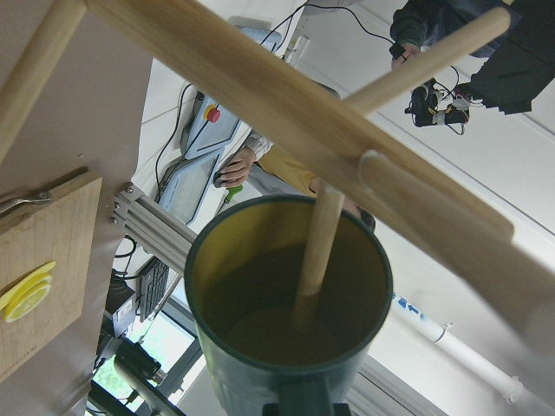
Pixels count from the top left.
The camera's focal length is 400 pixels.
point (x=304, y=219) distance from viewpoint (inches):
7.3
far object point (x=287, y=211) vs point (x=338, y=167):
point (x=287, y=211)
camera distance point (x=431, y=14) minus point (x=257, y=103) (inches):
45.1
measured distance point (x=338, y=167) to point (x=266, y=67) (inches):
1.6
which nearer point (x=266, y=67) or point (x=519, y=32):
point (x=266, y=67)
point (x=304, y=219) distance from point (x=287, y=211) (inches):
0.4
